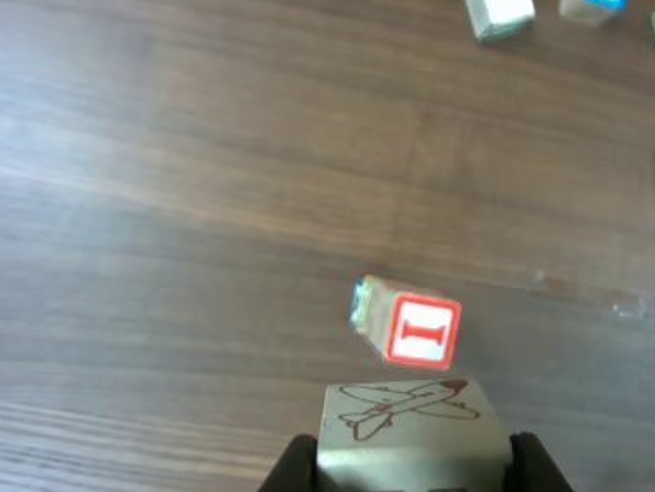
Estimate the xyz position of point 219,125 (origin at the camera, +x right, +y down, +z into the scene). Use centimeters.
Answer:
(-6.2, -7.1, 34.7)

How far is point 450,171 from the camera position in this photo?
0.359 metres

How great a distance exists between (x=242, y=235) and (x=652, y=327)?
0.957 ft

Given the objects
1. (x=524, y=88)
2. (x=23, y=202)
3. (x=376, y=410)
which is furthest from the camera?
(x=524, y=88)

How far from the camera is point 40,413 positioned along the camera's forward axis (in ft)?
1.115

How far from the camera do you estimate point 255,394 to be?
35.0 centimetres

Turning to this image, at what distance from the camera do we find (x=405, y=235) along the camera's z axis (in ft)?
1.169

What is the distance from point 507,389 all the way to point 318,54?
0.816 ft

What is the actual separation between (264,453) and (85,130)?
0.215 meters

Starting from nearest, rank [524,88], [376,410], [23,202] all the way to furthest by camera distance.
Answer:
[376,410], [23,202], [524,88]

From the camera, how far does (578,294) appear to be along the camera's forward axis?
14.42 inches

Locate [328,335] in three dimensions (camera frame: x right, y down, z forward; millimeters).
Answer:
(2, 56, 353)

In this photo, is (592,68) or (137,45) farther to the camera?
(592,68)

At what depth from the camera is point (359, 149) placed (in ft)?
1.161

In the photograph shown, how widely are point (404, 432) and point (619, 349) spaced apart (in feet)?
1.120

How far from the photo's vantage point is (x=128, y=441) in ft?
1.129

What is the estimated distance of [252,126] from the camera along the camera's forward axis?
1.144 ft

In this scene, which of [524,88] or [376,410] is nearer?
[376,410]

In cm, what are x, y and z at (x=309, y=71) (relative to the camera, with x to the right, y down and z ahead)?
(-1.0, -10.6, 35.1)

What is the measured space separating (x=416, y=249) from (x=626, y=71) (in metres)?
0.196

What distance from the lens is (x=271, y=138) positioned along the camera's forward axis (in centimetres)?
35.0

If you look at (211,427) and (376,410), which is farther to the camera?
(211,427)

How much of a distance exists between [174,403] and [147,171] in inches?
5.37
